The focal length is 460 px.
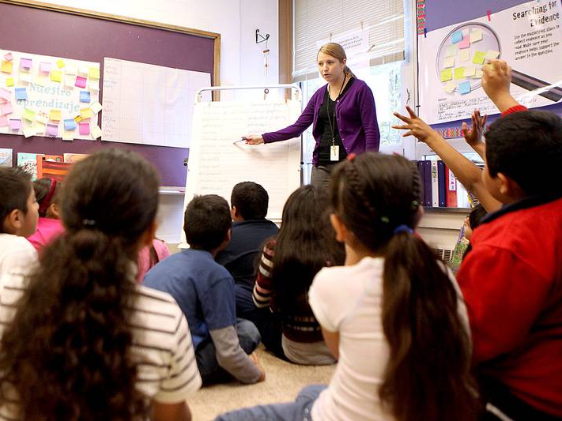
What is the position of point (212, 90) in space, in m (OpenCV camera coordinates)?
(-0.60, -1.05, 3.99)

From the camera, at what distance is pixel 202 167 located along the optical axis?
10.8ft

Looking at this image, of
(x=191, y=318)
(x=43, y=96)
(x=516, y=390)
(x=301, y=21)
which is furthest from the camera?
(x=301, y=21)

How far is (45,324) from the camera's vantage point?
2.35ft

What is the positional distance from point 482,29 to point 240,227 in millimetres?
2023

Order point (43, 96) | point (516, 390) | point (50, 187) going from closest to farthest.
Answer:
point (516, 390)
point (50, 187)
point (43, 96)

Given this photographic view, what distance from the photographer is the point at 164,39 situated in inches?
153

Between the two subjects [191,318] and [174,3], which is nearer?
[191,318]

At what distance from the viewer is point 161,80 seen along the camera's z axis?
152 inches

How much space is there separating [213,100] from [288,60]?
32.5 inches

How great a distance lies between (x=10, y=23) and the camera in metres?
3.37

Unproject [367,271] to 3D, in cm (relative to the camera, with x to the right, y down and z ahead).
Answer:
(16, 11, 85)

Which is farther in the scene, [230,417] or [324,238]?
[324,238]

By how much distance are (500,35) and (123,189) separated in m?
2.79

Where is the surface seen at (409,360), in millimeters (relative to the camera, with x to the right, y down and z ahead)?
(223, 260, 802)

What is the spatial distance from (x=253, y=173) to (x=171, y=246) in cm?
121

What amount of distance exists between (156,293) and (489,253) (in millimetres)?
647

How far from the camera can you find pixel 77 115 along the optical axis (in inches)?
141

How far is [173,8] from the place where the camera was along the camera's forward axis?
3.94m

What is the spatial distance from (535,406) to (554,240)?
0.33 metres

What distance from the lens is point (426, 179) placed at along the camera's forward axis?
3102mm

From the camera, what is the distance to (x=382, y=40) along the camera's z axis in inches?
141
